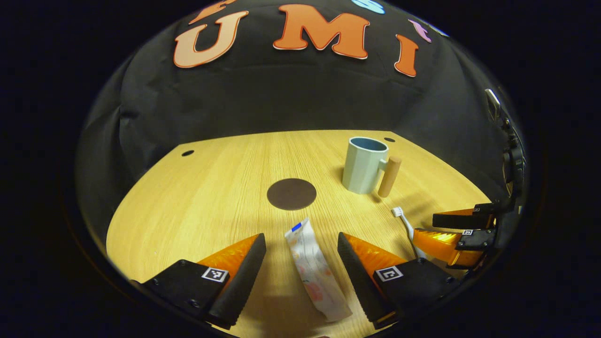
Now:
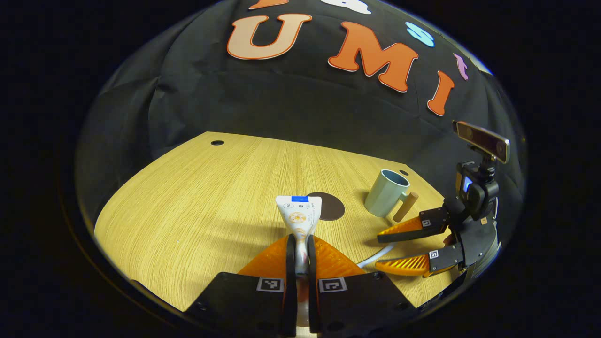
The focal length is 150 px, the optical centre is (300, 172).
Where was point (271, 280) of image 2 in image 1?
on the gripper
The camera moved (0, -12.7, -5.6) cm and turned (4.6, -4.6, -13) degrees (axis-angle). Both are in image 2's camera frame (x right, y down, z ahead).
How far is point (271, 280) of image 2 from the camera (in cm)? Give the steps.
In image 1: it moves with the camera, so can't triangulate
Depth by eye ≈ 6.0 cm
